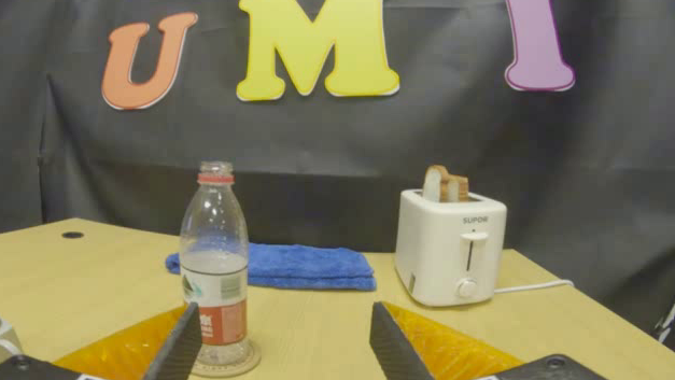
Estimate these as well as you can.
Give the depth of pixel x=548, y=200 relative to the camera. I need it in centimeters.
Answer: Pixel x=548, y=200 sits about 58.8 centimeters away.
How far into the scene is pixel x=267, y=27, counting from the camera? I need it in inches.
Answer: Maybe 27.6 inches.
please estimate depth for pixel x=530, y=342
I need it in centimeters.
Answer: Close to 33.1 centimeters.
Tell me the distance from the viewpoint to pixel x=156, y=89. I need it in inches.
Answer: Depth: 30.7 inches.
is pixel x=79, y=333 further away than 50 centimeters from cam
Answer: no
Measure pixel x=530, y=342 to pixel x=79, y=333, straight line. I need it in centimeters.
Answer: About 53.1 centimeters.
